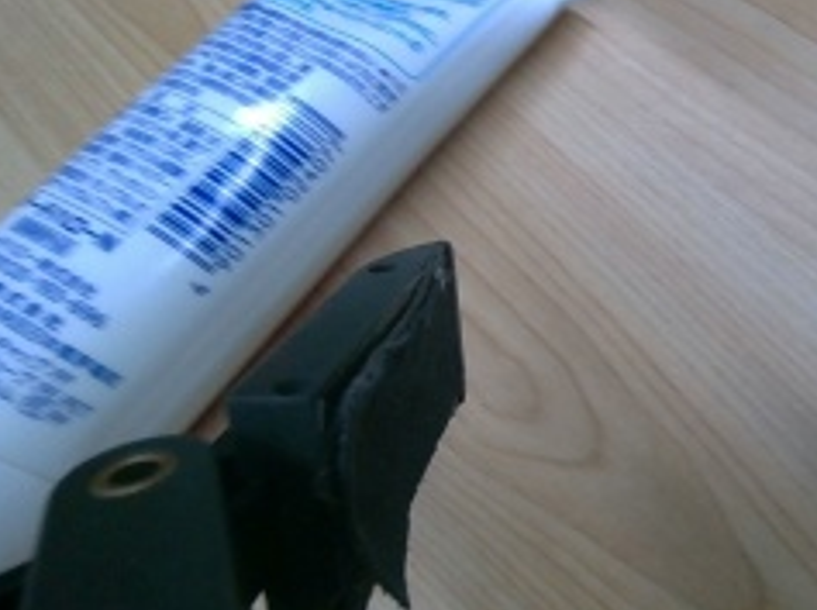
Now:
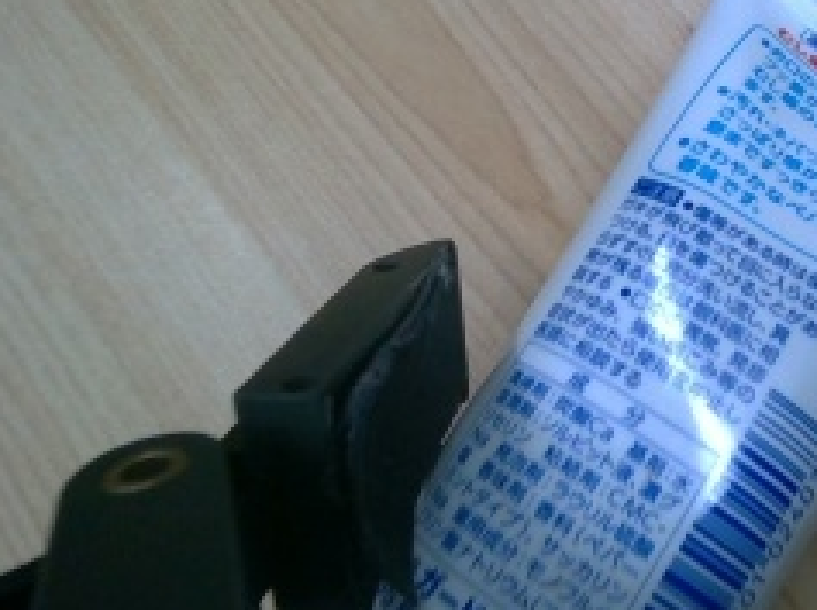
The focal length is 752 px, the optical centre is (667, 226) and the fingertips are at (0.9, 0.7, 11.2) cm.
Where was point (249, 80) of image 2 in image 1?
[4, 9]
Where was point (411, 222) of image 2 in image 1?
[111, 79]
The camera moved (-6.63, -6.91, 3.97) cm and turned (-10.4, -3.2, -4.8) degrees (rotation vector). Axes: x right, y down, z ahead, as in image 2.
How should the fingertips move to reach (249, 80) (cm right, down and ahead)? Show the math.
In image 1: (4, 9)
Lens distortion: small
With the camera's turn undone = (4, 9) rotated by (10.4, 3.2, 4.8) degrees = (54, -191)
Parallax in y = -191 − 80 = -271 px
Pixels from centre = -191 − 226 = -417 px
Depth = (focal length × move down − pixels from centre × move ahead) ÷ parallax = (752 × (-6.91) − (-417) × 3.97) ÷ (-271) = (-5196.32 − (-1655.49)) ÷ (-271) = -3540.83 ÷ (-271) = 13.1 cm
Right of the camera = (x − centre x) × depth ÷ focal length = (249 − 667) × 13.1 ÷ 752 = -7.3 cm
Down from the camera = (y − centre y) × depth ÷ focal length = (80 − 226) × 13.1 ÷ 752 = -2.5 cm
From the fingertips = (right, down, depth) − fingertips = (-7.3, -2.5, 13.1) − (0.9, 0.7, 11.2) = (-8.2, -3.2, 1.9) cm
Between the fingers? no
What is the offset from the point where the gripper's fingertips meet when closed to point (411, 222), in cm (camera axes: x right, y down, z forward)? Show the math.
In image 1: (111, 79)
Lens distortion: small
With the camera's turn undone = (111, 79) rotated by (10.4, 3.2, 4.8) degrees = (163, -107)
Parallax in y = -107 − 222 = -329 px
Pixels from centre = -107 − 226 = -333 px
Depth = (focal length × move down − pixels from centre × move ahead) ÷ parallax = (752 × (-6.91) − (-333) × 3.97) ÷ (-329) = (-5196.32 − (-1322.01)) ÷ (-329) = -3874.31 ÷ (-329) = 11.8 cm
Right of the camera = (x − centre x) × depth ÷ focal length = (411 − 667) × 11.8 ÷ 752 = -4.0 cm
Down from the camera = (y − centre y) × depth ÷ focal length = (222 − 226) × 11.8 ÷ 752 = -0.1 cm
From the fingertips = (right, down, depth) − fingertips = (-4.0, -0.1, 11.8) − (0.9, 0.7, 11.2) = (-4.9, -0.8, 0.6) cm
Between the fingers? maybe
